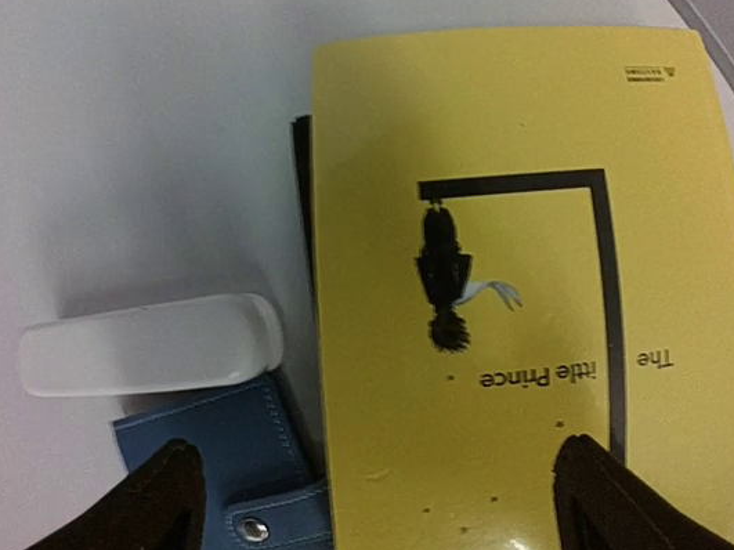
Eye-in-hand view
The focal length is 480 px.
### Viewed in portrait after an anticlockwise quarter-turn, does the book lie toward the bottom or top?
top

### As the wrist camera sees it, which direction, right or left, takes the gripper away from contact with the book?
left

